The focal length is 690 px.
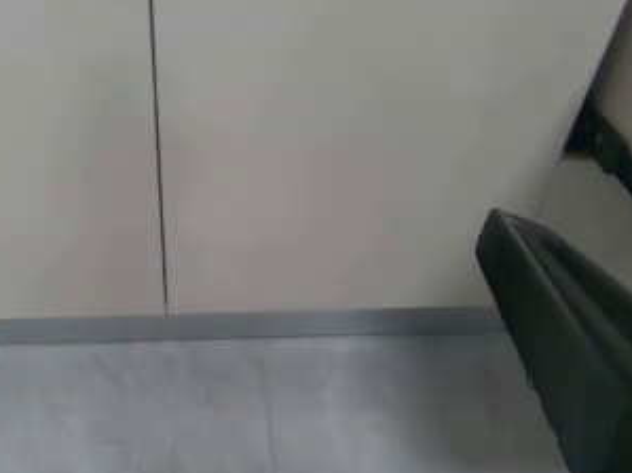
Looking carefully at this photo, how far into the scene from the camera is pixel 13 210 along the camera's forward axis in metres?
0.70

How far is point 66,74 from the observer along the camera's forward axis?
0.61 m

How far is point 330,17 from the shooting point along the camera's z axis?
0.63 metres

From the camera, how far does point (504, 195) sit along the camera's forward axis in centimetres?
81.3

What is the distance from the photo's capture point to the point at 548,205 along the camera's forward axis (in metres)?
0.84

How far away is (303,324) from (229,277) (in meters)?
0.20

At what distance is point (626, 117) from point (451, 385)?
420 millimetres

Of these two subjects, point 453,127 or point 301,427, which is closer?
point 453,127

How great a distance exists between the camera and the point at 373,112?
2.327ft

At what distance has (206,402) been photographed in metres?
0.91

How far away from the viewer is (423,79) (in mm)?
694

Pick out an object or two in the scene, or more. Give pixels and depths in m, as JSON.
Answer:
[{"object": "cupboard doors", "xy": [349, 91], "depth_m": 0.687}]

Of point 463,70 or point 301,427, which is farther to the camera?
point 301,427

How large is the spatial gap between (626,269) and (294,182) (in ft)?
1.47

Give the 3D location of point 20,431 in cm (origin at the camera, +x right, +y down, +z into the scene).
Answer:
(-38.0, 25.3, 83.0)

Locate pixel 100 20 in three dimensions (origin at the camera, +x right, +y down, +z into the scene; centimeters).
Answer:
(-18.8, -19.1, 58.7)

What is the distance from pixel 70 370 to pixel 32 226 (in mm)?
274
